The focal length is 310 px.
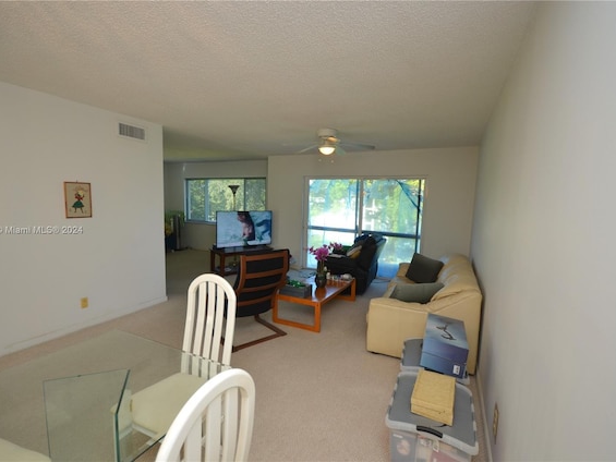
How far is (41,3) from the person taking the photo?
145 centimetres

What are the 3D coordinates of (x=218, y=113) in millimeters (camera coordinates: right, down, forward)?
(-968, -1261, 3251)

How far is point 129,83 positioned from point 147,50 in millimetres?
706

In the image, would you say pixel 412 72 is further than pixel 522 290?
Yes

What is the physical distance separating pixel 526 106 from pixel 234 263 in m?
5.45

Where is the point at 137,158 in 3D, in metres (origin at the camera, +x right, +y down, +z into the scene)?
(-2.08, -0.89, 3.63)

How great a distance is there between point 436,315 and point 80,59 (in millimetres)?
3260

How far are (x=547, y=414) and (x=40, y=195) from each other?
3847 millimetres

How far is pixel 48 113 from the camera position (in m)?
2.79

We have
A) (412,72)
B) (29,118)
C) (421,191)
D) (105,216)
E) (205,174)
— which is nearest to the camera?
(412,72)

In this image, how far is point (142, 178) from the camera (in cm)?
371

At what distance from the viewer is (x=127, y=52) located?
1.93 m

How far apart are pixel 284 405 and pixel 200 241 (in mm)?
6592

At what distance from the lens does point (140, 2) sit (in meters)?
1.43

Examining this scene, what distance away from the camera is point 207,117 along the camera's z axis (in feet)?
11.1

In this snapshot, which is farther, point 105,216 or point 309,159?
point 309,159

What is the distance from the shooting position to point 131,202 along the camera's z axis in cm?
361

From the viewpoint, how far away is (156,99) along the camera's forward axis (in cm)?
283

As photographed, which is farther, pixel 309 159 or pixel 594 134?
pixel 309 159

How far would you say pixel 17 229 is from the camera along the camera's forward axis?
2648mm

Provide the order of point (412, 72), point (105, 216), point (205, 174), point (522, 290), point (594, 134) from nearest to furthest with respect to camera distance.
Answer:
1. point (594, 134)
2. point (522, 290)
3. point (412, 72)
4. point (105, 216)
5. point (205, 174)

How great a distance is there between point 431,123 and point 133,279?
4033 mm

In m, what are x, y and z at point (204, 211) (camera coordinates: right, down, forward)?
(-2.78, -0.51, 8.06)
